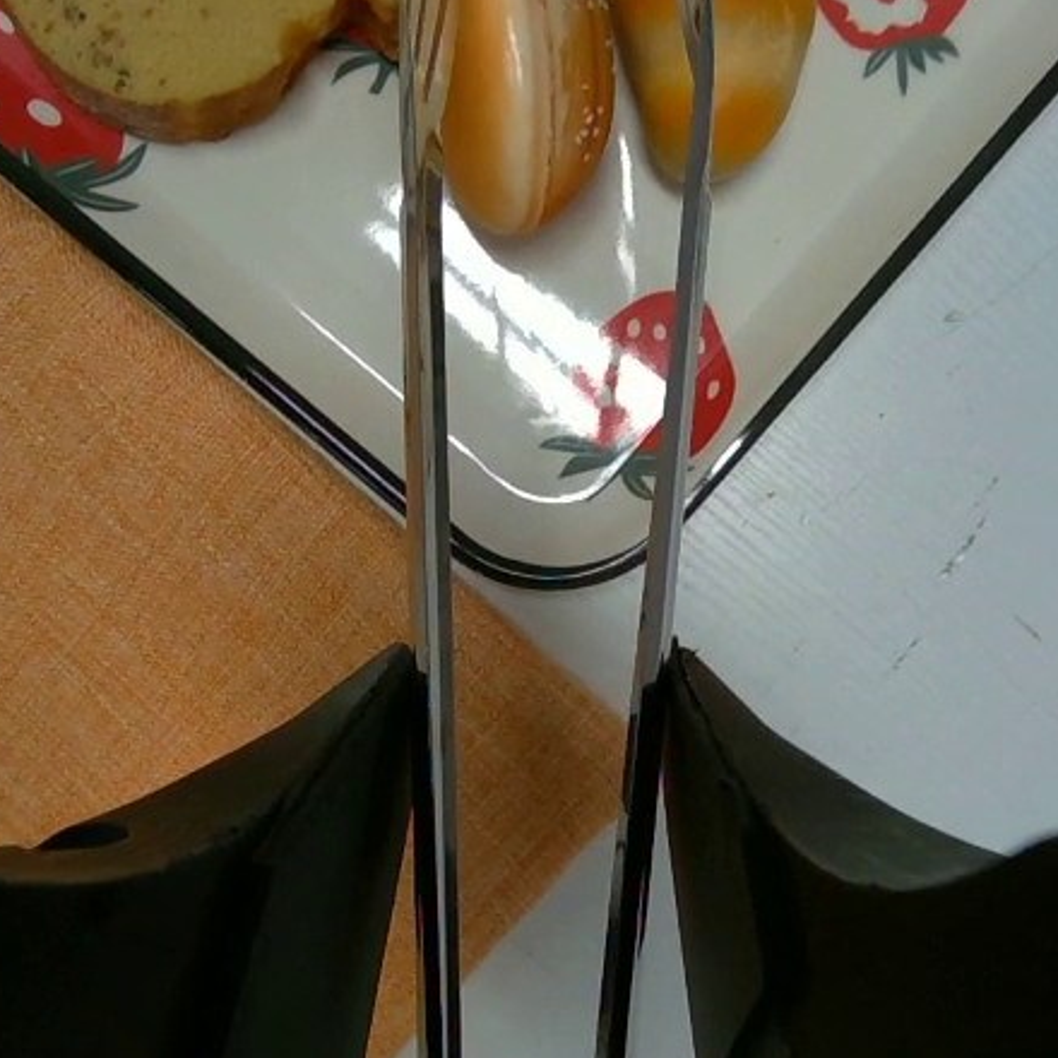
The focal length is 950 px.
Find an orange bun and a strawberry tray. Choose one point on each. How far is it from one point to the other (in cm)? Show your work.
Orange bun: at (544, 80), depth: about 22.1 cm
Strawberry tray: at (532, 573), depth: about 26.5 cm
Offset in the image plane: about 11.7 cm
Depth offset = 26.5 - 22.1 = 4.4 cm
Distance = sqrt(offset in the image plane^2 + depth offset^2) = sqrt(11.7^2 + 4.4^2) = 12.5 cm
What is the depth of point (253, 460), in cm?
25.8
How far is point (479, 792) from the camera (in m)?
0.27
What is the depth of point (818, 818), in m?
0.08
